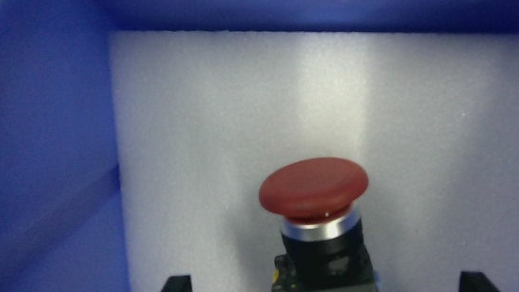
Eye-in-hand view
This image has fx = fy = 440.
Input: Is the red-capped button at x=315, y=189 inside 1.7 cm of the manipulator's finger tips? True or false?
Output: False.
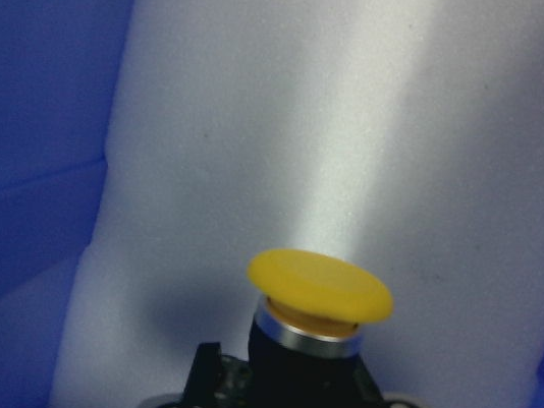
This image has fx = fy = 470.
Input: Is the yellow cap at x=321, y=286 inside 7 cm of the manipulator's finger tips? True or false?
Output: True.
